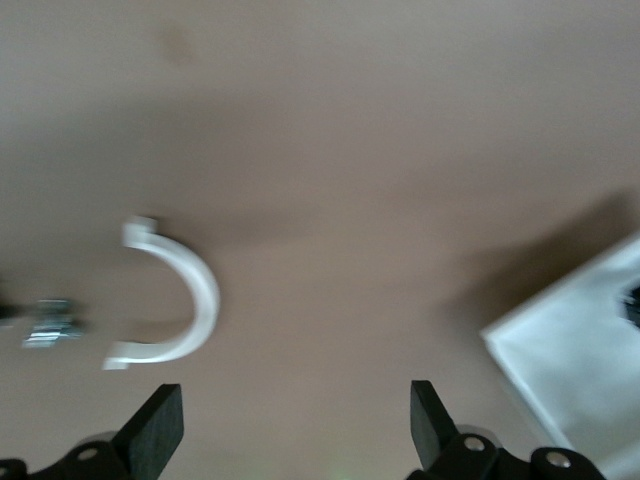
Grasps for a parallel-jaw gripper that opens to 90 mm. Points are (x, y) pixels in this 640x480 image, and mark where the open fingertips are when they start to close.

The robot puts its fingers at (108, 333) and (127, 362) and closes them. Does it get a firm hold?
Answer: No

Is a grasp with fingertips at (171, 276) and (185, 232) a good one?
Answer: Yes

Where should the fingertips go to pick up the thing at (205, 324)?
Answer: [[188, 306], [226, 314]]

